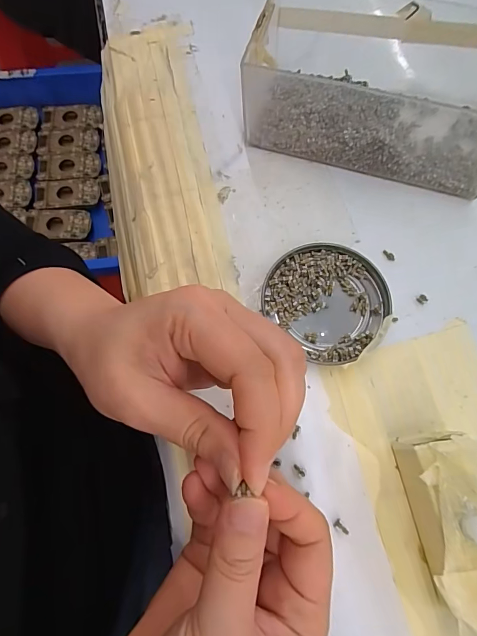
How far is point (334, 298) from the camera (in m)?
0.25
